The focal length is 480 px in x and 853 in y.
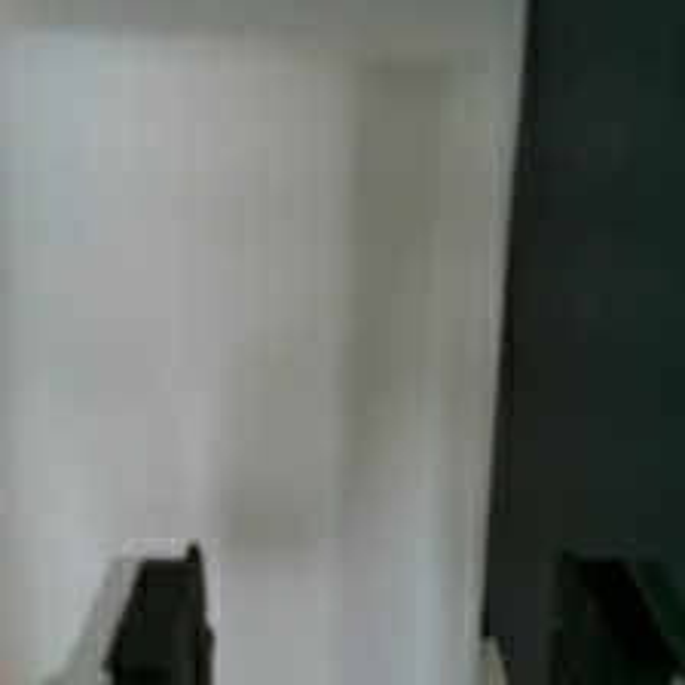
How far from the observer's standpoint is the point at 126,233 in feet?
0.60

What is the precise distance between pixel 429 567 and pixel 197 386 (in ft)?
0.35

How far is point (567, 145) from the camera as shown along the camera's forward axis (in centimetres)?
18.5

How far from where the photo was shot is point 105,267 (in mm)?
184

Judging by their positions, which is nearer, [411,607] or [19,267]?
[19,267]

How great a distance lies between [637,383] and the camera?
201mm

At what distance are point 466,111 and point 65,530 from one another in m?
0.18

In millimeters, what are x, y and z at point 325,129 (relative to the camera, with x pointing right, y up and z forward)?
(-8, 43, 180)

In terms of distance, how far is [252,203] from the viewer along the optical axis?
0.18m

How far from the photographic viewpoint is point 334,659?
0.21 m

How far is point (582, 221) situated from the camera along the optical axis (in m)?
0.19

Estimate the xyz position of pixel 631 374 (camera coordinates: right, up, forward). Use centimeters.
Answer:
(11.7, -0.9, 20.0)

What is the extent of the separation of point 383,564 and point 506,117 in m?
0.11

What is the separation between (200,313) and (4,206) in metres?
0.07

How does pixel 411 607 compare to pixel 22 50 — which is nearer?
pixel 22 50

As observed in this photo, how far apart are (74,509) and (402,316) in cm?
13.9

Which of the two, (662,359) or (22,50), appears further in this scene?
(662,359)

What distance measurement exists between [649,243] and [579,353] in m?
0.04

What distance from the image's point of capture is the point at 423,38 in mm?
177

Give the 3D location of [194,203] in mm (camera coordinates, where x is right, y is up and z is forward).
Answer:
(-58, 28, 182)

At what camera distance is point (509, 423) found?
0.656ft
